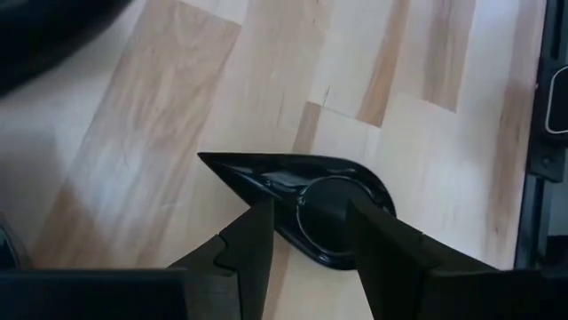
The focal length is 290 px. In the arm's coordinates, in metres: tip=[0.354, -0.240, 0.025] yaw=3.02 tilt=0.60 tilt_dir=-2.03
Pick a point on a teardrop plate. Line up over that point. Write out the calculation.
Teardrop plate: at (265, 173)
Going straight down, the gripper lands at: (299, 214)
Offset right in the image ≈ -0.016 m
Offset up in the image ≈ 0.017 m
Image right, in the arm's axes = (cos(yaw), sin(yaw)) = (cos(3.02), sin(3.02)) = (-0.993, 0.121)
Image up, in the arm's axes = (-sin(yaw), cos(yaw)) = (-0.121, -0.993)
Move = offset right * image right + offset up * image up = -0.016 * (-0.993, 0.121) + 0.017 * (-0.121, -0.993) = (0.014, -0.019) m
Goal = tip + move = (0.354, -0.240) + (0.014, -0.019) = (0.368, -0.259) m
Distance to move = sqrt(0.014^2 + (-0.019)^2) = 0.024 m
Lined up before the move (within 0.02 m)? 0.024 >= 0.02, so no
